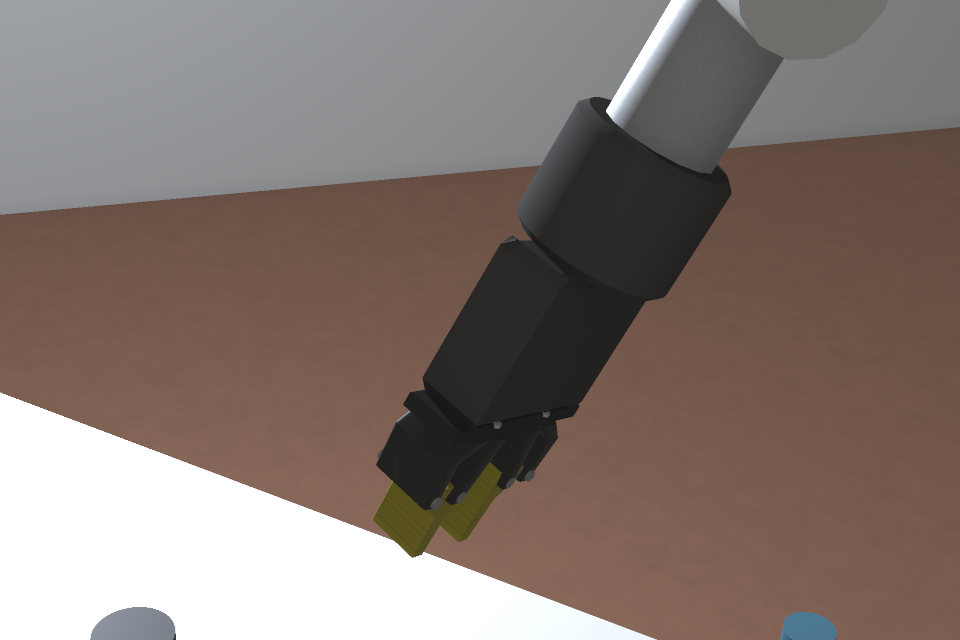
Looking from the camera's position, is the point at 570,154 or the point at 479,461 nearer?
the point at 570,154

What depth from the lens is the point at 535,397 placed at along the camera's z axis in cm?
49.8

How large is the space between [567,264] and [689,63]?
0.074m

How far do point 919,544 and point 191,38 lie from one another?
83.30 inches

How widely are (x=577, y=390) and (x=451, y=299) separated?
9.181ft

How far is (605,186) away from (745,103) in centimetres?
5.2

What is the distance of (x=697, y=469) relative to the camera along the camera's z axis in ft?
9.020

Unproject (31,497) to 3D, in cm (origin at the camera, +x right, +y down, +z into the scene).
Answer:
(-34.6, 13.7, 110.6)

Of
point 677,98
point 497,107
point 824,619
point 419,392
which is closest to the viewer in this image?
point 677,98

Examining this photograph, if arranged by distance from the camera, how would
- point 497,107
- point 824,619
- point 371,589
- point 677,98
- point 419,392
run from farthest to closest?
point 497,107 > point 371,589 > point 824,619 > point 419,392 > point 677,98

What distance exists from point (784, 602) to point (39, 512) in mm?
1604

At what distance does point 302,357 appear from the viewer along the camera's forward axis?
120.53 inches

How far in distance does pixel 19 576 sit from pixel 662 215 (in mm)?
721

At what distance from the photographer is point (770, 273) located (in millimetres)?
3506

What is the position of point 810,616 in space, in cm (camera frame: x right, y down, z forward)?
(18.9, 16.9, 82.0)

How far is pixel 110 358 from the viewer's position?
3.026 metres

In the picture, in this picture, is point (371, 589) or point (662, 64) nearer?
point (662, 64)

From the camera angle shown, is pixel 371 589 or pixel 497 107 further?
pixel 497 107

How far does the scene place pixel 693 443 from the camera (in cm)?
282.9

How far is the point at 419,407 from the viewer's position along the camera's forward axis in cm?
47.9

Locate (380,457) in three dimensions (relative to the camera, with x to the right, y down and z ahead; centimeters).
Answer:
(-3.4, 4.8, 49.7)

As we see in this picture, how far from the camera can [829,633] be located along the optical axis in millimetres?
808

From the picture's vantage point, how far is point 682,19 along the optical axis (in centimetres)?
44.6
